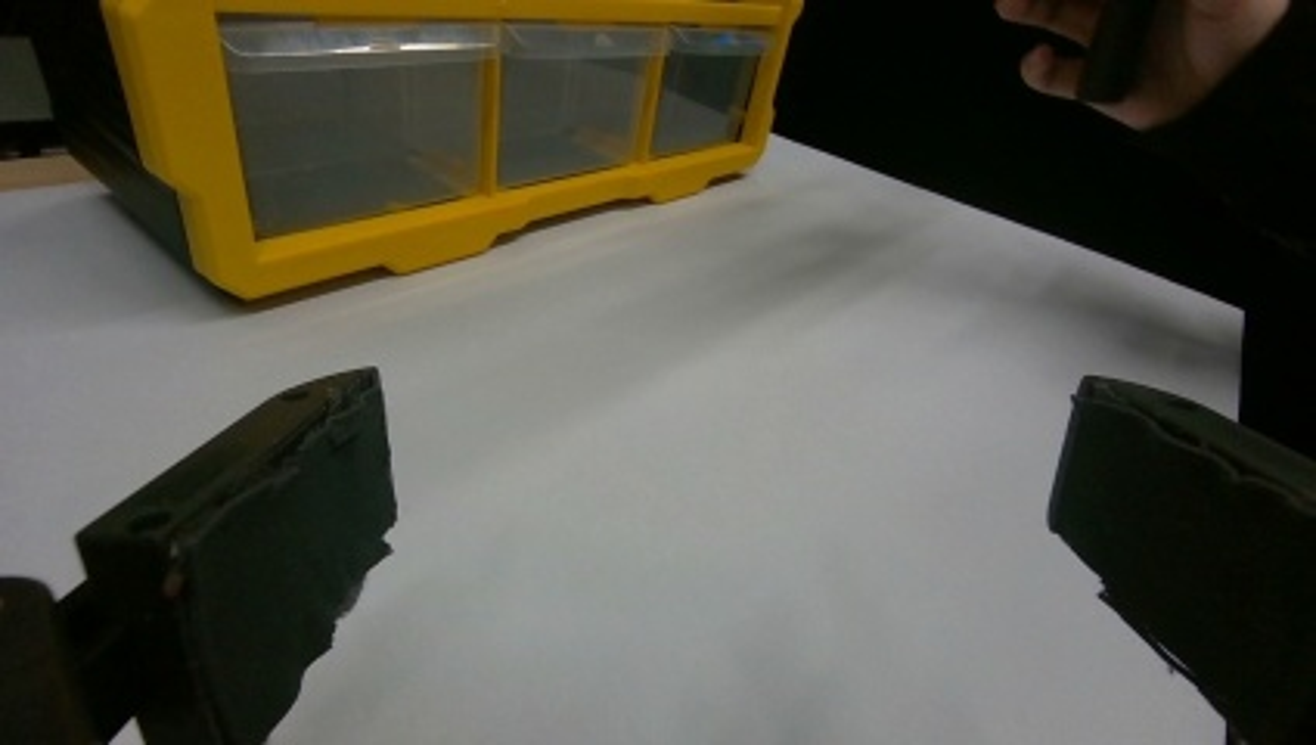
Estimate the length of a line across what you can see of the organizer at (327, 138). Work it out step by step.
True size ≈ 40.6 cm
Opposite edges: (72, 149), (761, 149)
Apparent size = 761 − 72 = 689 px
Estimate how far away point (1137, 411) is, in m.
0.076
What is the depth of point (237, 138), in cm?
23.9
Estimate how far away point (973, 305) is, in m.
0.400
